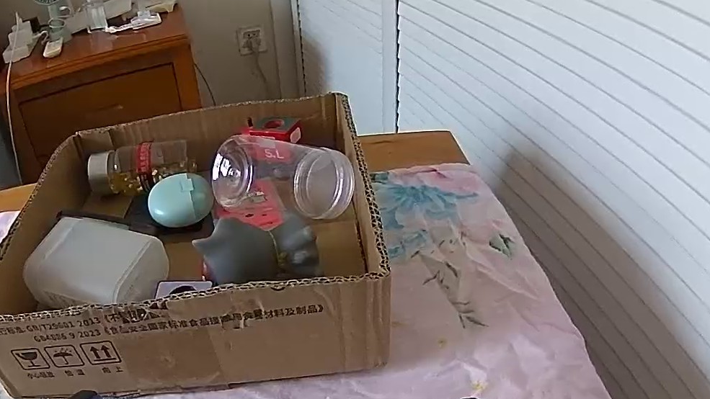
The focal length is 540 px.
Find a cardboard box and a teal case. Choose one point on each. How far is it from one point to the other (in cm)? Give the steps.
Cardboard box: at (184, 343), depth: about 29.2 cm
Teal case: at (179, 201), depth: about 40.1 cm
Gap in the image plane: about 9.7 cm
Depth gap = 40.1 - 29.2 = 10.9 cm
Distance = sqrt(gap in the image plane^2 + depth gap^2) = sqrt(9.7^2 + 10.9^2) = 14.6 cm
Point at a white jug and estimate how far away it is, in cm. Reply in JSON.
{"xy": [94, 264], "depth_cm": 33.7}
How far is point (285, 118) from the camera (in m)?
0.462
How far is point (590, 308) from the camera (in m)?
0.494
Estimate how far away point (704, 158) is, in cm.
30.2
